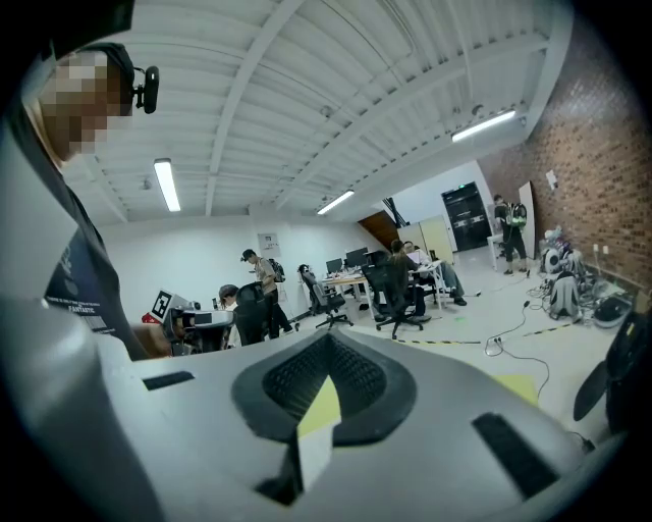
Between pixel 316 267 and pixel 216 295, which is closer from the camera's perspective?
pixel 216 295

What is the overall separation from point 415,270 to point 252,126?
273.8 centimetres

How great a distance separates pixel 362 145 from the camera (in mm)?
2252

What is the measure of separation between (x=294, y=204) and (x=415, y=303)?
3.66m

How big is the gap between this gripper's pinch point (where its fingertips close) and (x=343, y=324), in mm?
2811

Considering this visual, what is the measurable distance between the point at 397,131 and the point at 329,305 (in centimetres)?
308.8

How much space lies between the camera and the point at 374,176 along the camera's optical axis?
10.766 ft

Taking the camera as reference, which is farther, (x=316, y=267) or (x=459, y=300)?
(x=316, y=267)

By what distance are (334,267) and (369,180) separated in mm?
2379

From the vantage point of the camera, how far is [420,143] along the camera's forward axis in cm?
229.5

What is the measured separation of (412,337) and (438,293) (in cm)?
74.7

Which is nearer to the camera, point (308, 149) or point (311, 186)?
point (308, 149)

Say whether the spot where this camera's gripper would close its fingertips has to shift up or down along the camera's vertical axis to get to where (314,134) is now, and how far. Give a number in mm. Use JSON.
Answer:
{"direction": "up", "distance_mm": 1767}

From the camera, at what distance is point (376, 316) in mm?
2428

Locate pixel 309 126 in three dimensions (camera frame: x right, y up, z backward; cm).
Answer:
(-23.1, 170.7, -167.4)

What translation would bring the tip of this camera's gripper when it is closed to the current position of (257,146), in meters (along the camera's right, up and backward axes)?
(-0.961, 1.583, -1.661)

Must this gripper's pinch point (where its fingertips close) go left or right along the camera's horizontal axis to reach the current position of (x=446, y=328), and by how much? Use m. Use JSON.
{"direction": "right", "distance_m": 1.478}

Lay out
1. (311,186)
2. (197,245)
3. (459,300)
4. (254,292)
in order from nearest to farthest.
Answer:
(254,292) → (459,300) → (197,245) → (311,186)

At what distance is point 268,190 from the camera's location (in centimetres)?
302.3

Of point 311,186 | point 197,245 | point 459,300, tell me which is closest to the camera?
point 459,300

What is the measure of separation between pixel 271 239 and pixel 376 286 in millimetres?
2658

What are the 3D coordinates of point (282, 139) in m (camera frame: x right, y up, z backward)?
(-0.606, 1.610, -1.776)

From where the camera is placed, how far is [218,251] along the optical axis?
9.213ft

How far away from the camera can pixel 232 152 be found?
5.617 ft

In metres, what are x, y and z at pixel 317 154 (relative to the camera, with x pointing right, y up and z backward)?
(-0.156, 1.693, -2.288)

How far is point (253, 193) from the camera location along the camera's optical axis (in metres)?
2.95

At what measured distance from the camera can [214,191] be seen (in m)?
2.41
